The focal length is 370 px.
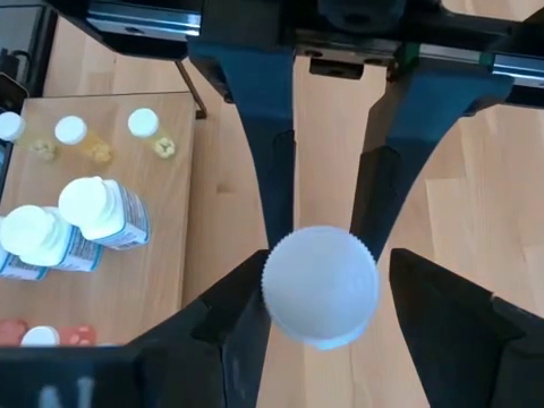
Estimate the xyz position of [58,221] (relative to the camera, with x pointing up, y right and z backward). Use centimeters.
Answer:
(-1.4, -17.3, -30.6)

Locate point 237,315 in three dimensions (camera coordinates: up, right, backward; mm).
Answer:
(-21, -6, -69)

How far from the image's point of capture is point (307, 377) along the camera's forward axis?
1.103 feet

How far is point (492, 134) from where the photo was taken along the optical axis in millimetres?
410

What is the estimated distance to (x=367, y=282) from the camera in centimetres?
8.4

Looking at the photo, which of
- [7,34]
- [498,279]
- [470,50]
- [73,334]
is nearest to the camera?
[470,50]

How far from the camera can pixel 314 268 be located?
86 mm

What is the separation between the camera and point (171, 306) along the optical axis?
0.339 metres

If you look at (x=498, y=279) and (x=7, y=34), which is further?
(x=7, y=34)

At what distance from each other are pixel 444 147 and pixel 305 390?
0.300 m

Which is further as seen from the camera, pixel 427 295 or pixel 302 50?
pixel 302 50

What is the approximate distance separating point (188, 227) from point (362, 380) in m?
0.233

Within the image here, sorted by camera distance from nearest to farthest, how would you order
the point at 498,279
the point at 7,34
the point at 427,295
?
the point at 427,295 < the point at 498,279 < the point at 7,34

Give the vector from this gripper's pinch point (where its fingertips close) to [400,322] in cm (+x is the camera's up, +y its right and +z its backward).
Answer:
(-1.4, 1.7, 1.4)

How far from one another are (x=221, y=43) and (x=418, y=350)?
0.308ft

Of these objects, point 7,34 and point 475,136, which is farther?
point 7,34

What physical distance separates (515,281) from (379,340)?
0.158 metres

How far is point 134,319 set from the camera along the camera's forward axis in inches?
13.29

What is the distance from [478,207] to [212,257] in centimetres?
29.5

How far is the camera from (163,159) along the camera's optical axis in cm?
38.7

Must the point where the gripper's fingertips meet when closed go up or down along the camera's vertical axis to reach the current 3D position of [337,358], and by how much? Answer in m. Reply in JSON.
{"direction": "down", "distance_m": 0.127}

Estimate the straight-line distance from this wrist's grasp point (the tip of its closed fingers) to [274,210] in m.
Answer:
0.023

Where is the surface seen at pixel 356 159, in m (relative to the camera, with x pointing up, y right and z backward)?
(0.052, 0.098, -0.417)

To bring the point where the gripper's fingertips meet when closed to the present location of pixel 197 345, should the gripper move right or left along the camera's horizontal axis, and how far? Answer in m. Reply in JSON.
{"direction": "left", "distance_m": 0.028}

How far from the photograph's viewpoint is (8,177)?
404mm

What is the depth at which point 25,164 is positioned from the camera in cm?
40.6

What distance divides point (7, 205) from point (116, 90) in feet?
0.608
